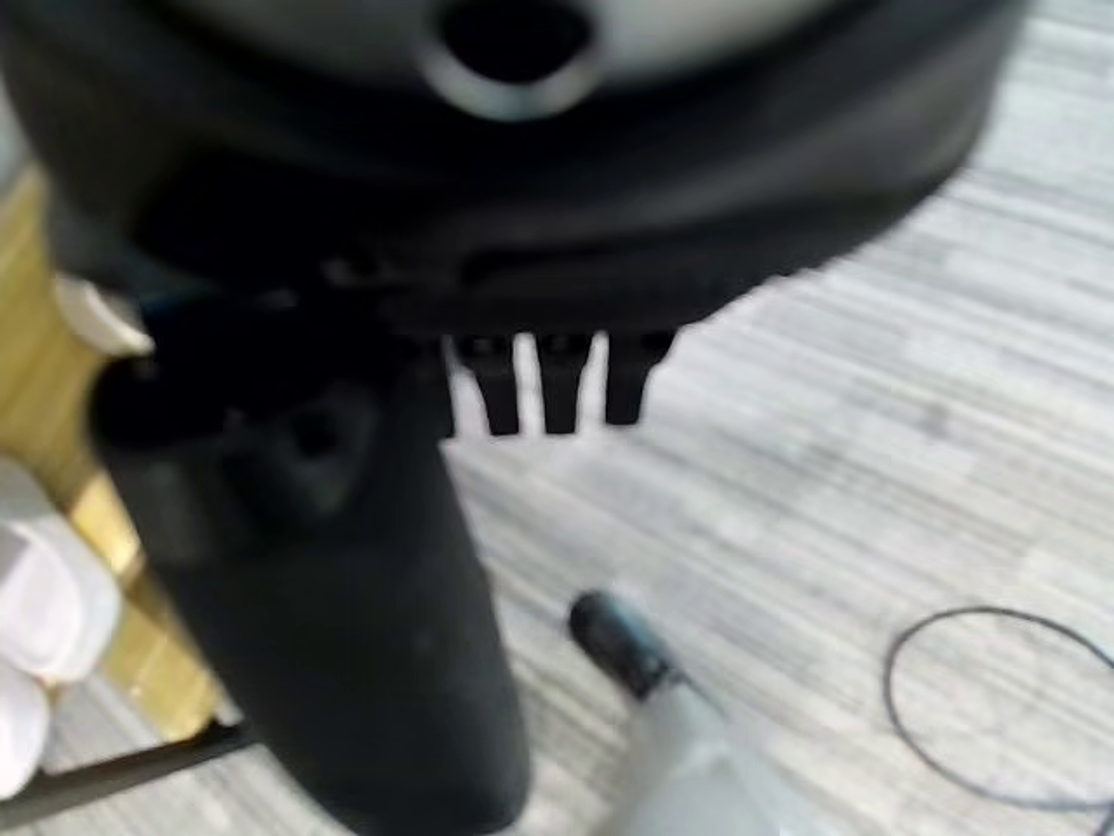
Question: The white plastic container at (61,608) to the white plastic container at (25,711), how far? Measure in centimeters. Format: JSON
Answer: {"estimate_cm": 7.4}

